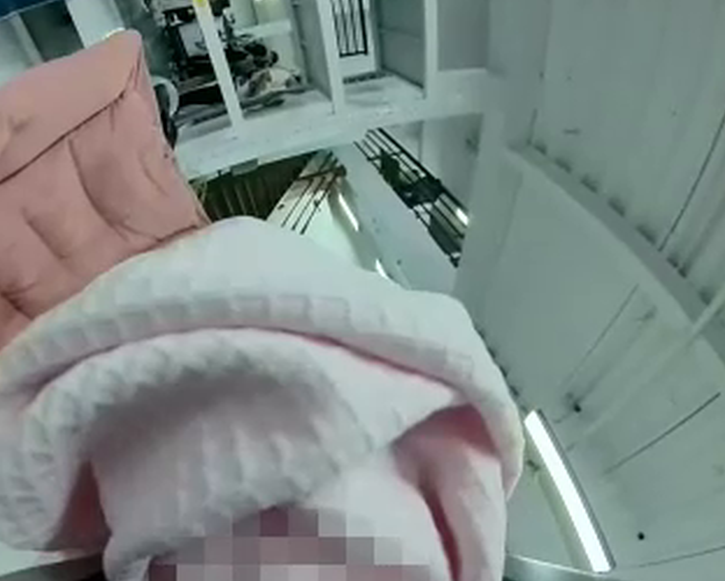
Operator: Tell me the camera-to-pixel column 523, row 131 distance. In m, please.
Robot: 2.34 m.
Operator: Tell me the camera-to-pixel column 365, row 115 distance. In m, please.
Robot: 1.67 m.
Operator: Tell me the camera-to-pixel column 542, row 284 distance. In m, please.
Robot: 2.64 m.
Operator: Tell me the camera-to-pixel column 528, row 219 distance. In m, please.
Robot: 2.64 m.
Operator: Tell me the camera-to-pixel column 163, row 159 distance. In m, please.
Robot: 0.75 m.
